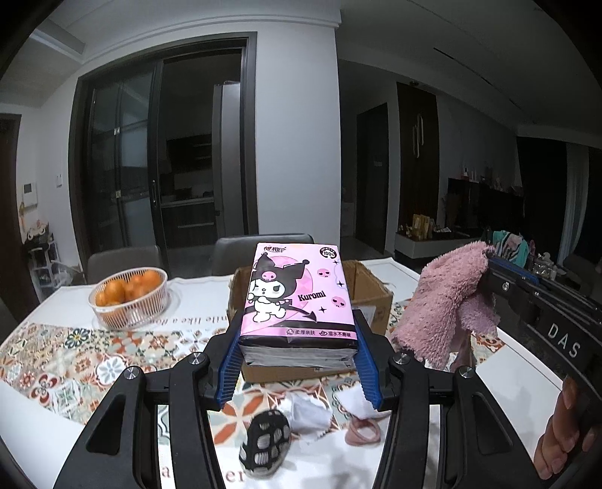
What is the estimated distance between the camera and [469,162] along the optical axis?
2485 millimetres

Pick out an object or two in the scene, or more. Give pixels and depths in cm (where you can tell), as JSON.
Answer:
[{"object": "patterned runner", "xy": [57, 357]}, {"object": "pink Kuromi tissue pack", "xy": [297, 297], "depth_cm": 10.7}, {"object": "open cardboard box", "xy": [371, 297]}, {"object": "towel", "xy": [443, 301]}]

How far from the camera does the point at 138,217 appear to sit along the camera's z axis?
140.8 cm

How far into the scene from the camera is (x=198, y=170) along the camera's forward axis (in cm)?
294.5

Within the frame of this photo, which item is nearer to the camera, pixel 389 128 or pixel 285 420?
pixel 285 420

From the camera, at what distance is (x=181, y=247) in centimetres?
318.3

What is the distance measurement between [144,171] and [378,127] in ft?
9.204

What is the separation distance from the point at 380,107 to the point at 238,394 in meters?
3.289

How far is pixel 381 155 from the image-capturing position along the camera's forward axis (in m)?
2.757

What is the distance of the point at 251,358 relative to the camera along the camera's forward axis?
0.100 meters

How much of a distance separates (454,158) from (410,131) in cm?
85.2

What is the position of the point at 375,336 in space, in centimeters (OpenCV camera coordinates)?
(3.3, 3.5, 9.2)

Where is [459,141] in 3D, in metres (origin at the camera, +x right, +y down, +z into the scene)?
(2.248, -1.603, 2.360)

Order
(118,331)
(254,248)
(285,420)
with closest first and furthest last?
(285,420)
(118,331)
(254,248)

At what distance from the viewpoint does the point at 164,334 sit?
1.422 feet

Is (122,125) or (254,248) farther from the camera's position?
(122,125)

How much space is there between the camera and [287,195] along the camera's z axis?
4.867 ft

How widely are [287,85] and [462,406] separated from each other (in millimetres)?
1677
